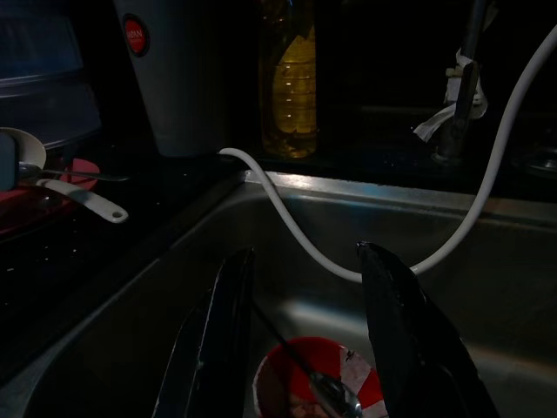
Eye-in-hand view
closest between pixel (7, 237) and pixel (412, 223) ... pixel (7, 237)
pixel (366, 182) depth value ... 17 inches
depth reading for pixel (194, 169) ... 18 inches
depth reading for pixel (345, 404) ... 15 inches
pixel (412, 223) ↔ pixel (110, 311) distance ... 13 inches
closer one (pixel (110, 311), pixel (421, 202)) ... pixel (110, 311)
